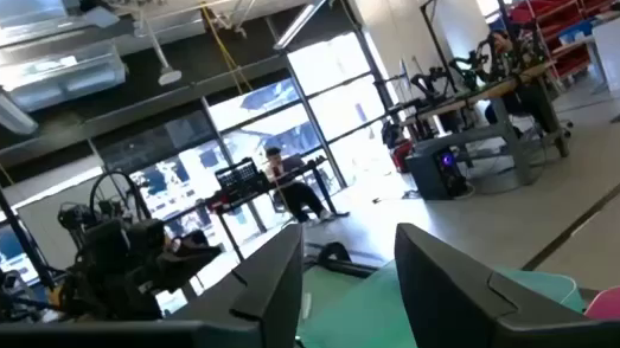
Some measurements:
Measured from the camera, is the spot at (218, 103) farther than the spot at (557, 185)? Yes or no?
Yes.
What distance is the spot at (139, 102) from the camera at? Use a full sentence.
The depth of the spot at (139, 102) is 16.3 feet.
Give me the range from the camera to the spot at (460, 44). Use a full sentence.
The depth of the spot at (460, 44) is 12.7 feet.
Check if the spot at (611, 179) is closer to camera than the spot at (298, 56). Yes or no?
Yes.
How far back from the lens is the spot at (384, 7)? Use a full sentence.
The scene depth at the spot at (384, 7) is 17.6 feet.
